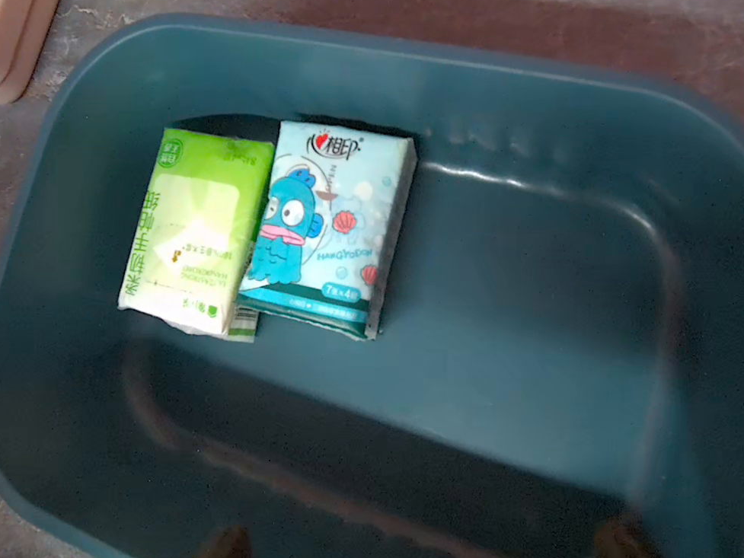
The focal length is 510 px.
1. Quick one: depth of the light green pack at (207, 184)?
Along the camera's viewing axis, the light green pack at (207, 184) is 0.202 meters out.
